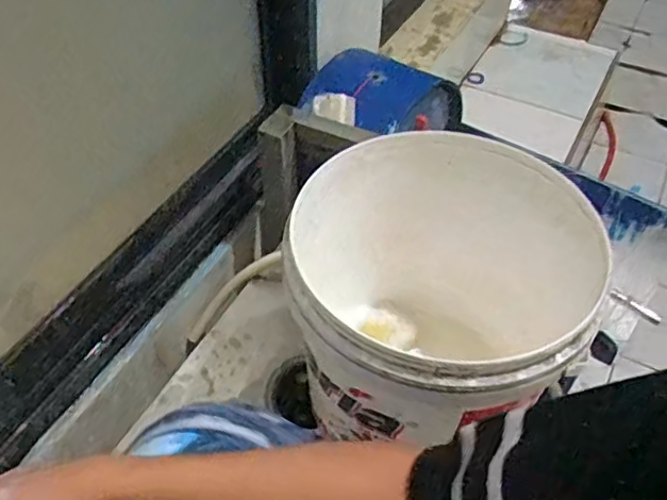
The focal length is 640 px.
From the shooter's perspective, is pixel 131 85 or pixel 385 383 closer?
pixel 385 383

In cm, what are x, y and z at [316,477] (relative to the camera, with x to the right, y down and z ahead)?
(-1.1, 14.5, 40.7)

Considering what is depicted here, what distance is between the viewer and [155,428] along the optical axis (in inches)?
23.21

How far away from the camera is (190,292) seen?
1.01 metres

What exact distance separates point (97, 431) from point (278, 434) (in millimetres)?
442

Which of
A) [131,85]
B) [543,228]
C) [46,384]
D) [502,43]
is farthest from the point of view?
[502,43]

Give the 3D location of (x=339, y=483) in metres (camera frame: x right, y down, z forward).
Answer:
(0.004, 0.148, 0.405)

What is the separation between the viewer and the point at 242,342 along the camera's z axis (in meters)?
0.90

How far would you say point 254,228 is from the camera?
1054 mm

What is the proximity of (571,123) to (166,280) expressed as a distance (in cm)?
157.2

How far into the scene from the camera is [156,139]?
4.056 ft

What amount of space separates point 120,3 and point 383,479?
0.94m

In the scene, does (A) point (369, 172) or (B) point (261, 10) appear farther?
(B) point (261, 10)

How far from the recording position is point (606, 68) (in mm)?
2309

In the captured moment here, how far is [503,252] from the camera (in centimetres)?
79.0

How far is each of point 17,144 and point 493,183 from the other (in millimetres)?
900

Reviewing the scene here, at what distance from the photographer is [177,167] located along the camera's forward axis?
1.28 meters

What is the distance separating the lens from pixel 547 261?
738 millimetres

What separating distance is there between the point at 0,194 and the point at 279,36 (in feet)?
2.01

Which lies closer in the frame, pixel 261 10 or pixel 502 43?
pixel 261 10

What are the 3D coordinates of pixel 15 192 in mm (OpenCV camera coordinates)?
(-614, -112, 1205)

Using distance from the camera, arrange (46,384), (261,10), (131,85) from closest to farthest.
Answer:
(46,384) < (261,10) < (131,85)

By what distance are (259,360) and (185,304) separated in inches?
7.53
